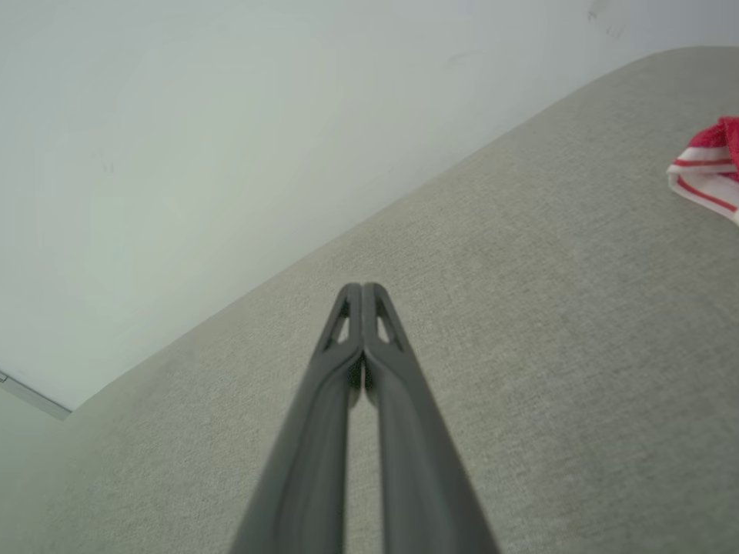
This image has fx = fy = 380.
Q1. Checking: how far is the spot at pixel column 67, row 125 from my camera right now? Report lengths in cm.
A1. 56 cm.

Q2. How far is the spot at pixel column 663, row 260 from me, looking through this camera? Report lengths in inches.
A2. 8 in.

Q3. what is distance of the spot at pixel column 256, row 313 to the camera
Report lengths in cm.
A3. 44 cm.

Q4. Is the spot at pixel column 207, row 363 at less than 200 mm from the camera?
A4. No.

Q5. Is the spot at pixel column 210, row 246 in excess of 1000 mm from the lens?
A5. No.

